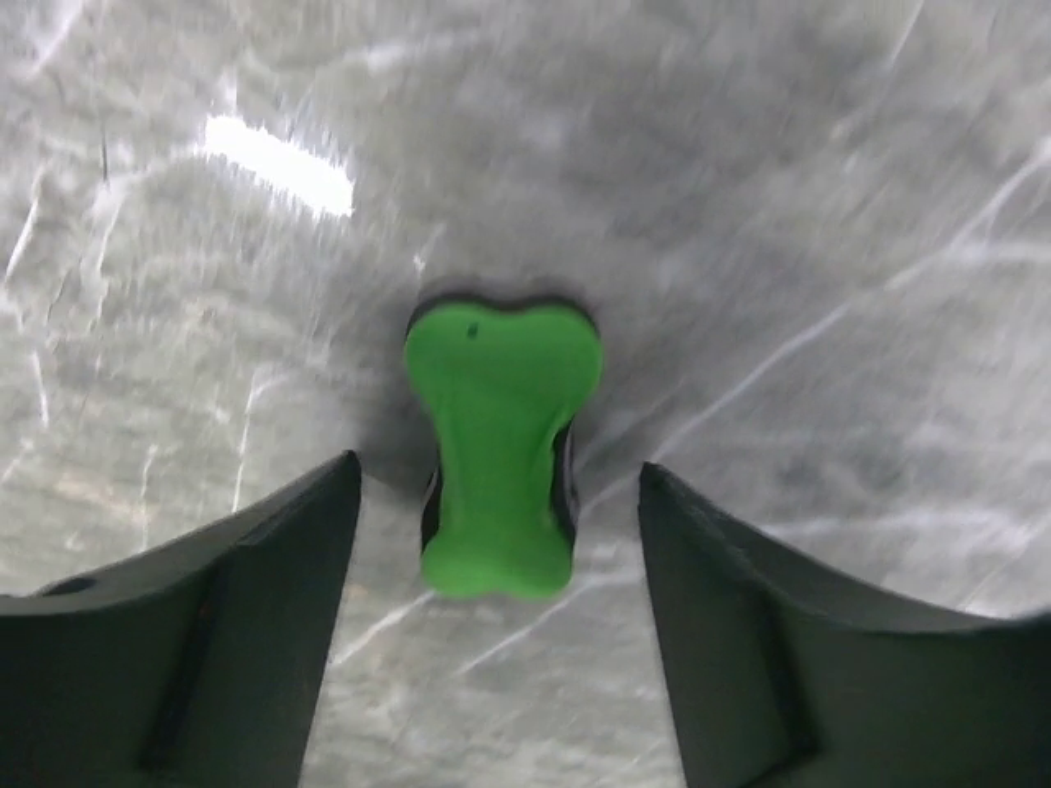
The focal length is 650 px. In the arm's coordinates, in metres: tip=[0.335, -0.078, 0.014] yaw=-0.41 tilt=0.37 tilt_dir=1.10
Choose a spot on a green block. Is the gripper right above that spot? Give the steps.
Green block: pixel (495, 429)
Going straight down, the gripper lands at: (497, 474)
Error right in the image ≈ 0.000 m
Error up in the image ≈ 0.022 m
Image right, in the arm's axes = (cos(yaw), sin(yaw)) = (cos(-0.41), sin(-0.41)) = (0.917, -0.399)
Image up, in the arm's axes = (-sin(yaw), cos(yaw)) = (0.399, 0.917)
Move = error right · image right + error up · image up = 0.000 · (0.917, -0.399) + 0.022 · (0.399, 0.917) = (0.009, 0.020) m
New position = tip + move = (0.335, -0.078) + (0.009, 0.020) = (0.344, -0.058) m
Distance to move = √(0.009² + 0.020²) = 0.022 m
Lined up (within 0.02 m)? 0.022 ≥ 0.02, so no
